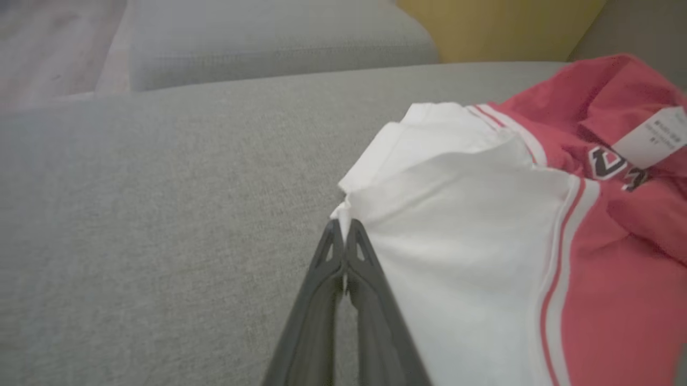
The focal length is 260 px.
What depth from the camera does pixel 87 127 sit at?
0.191 metres

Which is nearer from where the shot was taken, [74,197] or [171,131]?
[74,197]

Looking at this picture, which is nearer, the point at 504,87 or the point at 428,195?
the point at 428,195

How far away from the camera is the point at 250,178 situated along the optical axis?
0.164 meters

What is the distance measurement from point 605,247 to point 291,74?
1.404 ft

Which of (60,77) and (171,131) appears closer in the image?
(171,131)

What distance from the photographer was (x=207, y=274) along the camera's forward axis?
0.409 ft

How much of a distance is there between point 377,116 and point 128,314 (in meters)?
0.207

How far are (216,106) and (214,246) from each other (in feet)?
0.460

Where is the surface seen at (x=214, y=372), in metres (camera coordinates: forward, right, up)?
(0.102, -0.051, -0.067)

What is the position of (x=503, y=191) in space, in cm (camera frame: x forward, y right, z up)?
(14.5, 8.9, 0.7)

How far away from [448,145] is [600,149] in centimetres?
10.3

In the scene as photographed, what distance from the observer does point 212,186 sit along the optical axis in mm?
158

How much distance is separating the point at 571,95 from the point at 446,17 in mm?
423

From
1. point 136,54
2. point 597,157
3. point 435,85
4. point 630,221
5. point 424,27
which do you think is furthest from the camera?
point 424,27

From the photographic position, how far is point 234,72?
38.4cm

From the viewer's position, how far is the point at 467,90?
0.901 feet

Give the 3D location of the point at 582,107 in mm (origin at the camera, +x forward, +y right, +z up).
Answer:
(224, 212, 87)

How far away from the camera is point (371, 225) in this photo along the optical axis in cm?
13.6

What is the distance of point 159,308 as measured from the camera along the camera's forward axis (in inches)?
4.46

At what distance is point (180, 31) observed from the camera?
14.70 inches

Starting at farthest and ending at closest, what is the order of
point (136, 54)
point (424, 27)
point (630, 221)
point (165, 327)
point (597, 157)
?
point (424, 27)
point (136, 54)
point (597, 157)
point (630, 221)
point (165, 327)

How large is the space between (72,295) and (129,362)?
0.147 feet
